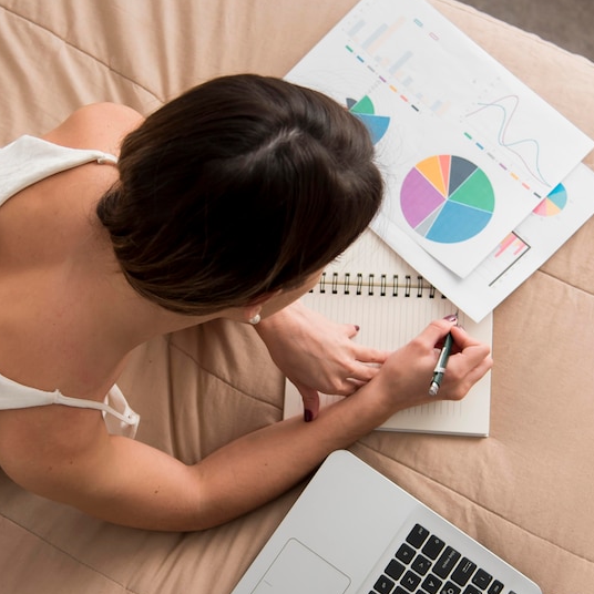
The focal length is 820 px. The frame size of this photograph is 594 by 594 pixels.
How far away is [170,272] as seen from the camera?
65 centimetres

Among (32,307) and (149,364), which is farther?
(149,364)

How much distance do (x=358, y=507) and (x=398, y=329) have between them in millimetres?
221

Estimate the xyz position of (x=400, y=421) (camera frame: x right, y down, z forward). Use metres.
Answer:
(0.12, 0.15, 0.97)

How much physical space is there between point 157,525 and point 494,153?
0.60 m

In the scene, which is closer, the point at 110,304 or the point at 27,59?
the point at 110,304

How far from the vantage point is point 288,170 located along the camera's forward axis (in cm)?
61

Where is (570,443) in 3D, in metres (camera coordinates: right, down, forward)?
(0.32, 0.17, 0.95)

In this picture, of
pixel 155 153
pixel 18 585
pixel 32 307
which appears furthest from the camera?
pixel 18 585

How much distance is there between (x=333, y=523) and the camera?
93cm

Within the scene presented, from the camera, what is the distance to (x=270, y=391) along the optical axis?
1.01m

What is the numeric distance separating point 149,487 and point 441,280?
42 cm

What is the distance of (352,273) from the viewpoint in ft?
3.36

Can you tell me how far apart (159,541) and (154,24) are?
661 millimetres

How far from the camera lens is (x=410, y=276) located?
3.32ft

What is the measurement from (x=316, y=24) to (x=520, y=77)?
10.7 inches

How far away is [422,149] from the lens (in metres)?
1.03

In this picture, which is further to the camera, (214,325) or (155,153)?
(214,325)

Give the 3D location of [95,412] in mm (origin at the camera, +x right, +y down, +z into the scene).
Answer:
(-202, 116, 816)

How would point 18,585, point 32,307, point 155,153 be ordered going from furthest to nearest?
point 18,585
point 32,307
point 155,153

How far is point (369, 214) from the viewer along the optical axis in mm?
688

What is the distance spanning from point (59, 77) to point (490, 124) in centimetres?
56

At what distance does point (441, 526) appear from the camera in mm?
918
